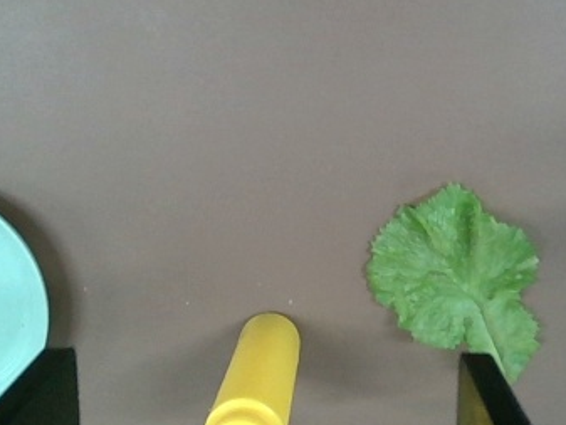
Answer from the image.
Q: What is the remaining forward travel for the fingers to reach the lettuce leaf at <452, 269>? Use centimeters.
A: The lettuce leaf at <452, 269> is 32 cm ahead.
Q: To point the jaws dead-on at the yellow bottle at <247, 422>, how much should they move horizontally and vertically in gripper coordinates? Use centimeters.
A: Go 3 cm left and 13 cm down.
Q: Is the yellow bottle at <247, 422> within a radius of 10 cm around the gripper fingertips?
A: no
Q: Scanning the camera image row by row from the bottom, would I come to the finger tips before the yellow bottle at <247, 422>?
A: No.
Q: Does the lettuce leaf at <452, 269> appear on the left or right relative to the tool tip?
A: I'm going with right.
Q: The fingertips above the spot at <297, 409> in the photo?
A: Yes.
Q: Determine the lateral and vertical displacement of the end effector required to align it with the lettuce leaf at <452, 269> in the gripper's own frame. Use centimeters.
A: Move the gripper 12 cm right and 8 cm down.
